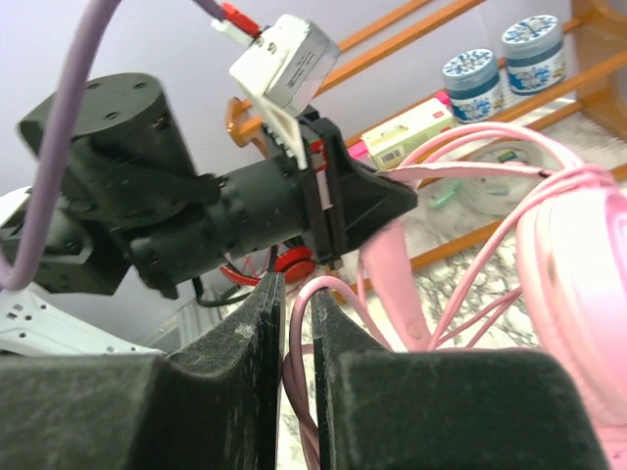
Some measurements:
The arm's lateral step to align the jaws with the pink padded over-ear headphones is 13 cm right.
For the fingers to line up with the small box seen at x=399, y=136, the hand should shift 12 cm right.
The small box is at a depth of 50 cm.
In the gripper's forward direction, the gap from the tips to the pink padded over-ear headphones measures 4 cm.
